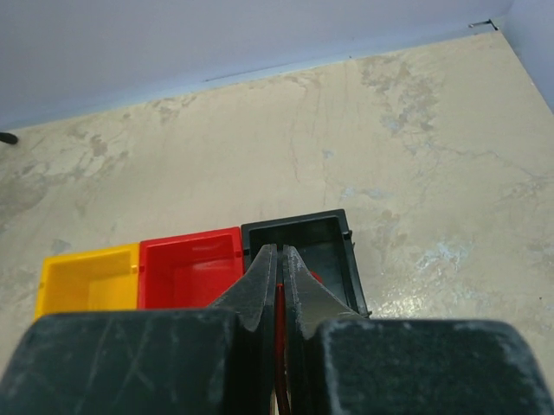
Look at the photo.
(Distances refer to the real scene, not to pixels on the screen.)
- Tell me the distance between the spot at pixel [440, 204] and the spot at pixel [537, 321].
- 6.8in
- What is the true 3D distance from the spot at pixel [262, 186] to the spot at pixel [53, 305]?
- 11.8in
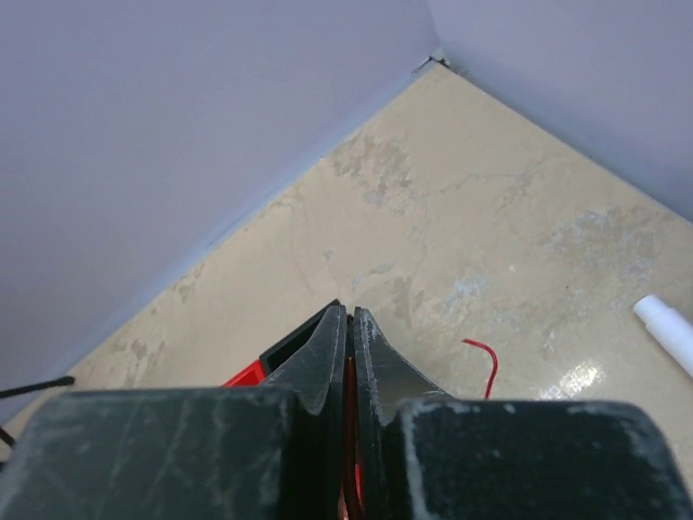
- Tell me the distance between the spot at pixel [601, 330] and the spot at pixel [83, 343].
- 33.2in
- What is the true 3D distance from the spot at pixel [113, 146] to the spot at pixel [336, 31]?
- 14.6in
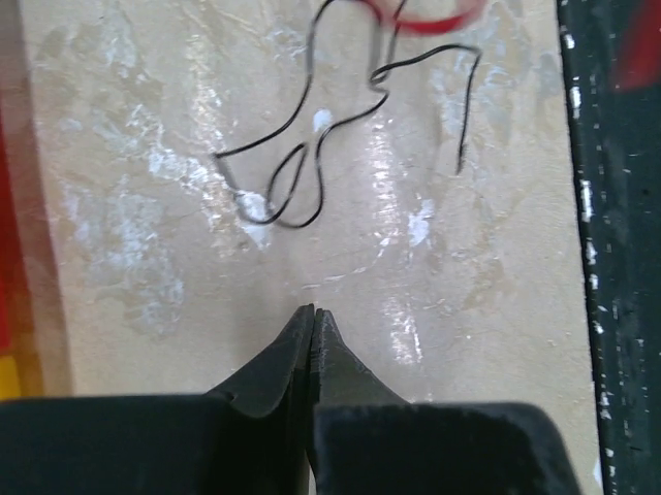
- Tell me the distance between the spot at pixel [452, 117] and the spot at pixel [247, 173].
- 3.5in
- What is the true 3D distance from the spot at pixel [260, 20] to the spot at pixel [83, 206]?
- 4.0in
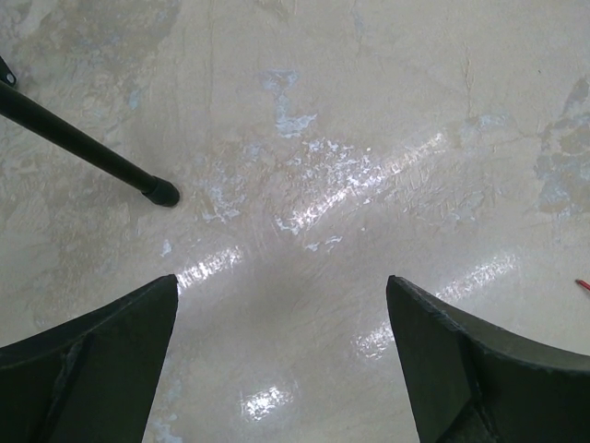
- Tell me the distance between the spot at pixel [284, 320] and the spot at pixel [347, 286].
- 2.1in
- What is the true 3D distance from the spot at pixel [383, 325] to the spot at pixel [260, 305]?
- 3.7in
